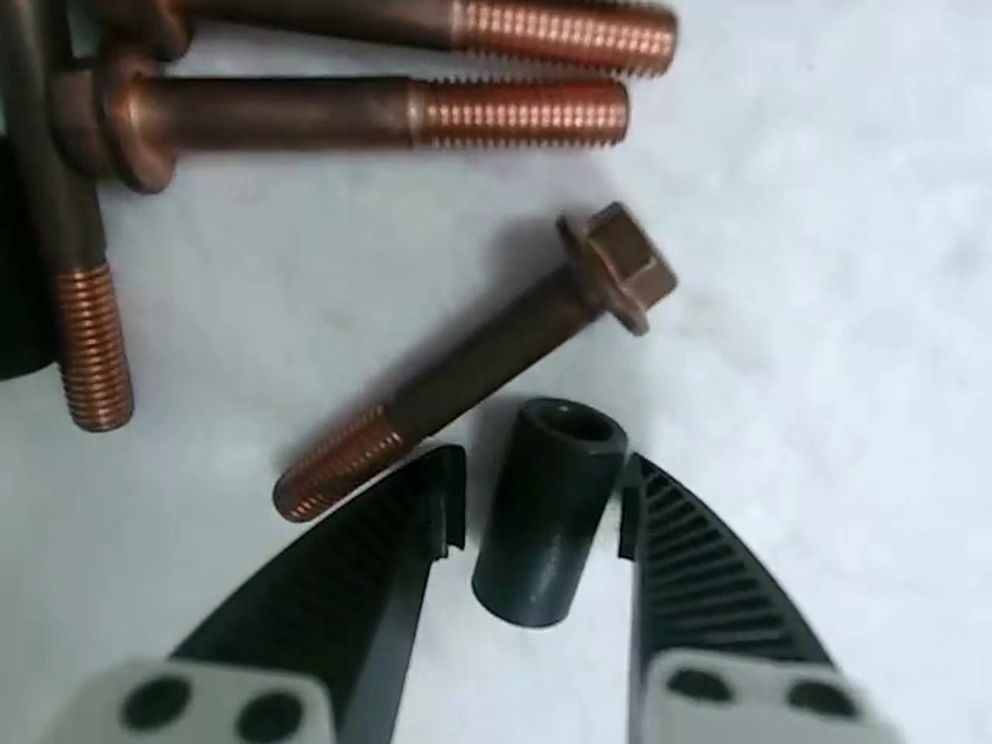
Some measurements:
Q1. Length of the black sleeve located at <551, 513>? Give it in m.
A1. Approximately 0.04m.

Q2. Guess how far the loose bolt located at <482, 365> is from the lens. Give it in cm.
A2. Approximately 12cm.

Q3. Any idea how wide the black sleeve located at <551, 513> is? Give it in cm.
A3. Approximately 2cm.

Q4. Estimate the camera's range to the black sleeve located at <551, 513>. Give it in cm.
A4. Approximately 12cm.

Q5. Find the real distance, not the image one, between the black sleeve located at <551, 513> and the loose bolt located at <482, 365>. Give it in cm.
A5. Approximately 3cm.

